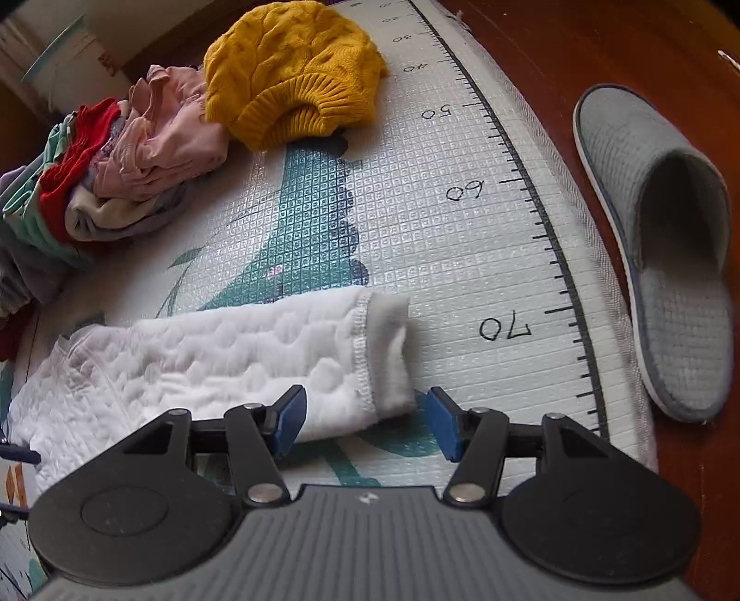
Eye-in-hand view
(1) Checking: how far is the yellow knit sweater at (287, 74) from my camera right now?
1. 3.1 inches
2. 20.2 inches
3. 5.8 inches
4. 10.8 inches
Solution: 4
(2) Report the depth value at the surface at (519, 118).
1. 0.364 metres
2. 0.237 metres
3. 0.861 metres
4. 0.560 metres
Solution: 2
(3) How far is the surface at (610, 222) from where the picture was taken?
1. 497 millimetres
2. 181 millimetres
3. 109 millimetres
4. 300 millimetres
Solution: 2
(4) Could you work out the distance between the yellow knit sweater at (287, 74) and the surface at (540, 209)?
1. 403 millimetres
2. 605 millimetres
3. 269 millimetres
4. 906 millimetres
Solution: 3
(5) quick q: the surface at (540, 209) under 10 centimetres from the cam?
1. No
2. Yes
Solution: 1
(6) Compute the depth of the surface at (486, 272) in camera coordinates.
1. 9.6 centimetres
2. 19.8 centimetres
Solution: 2
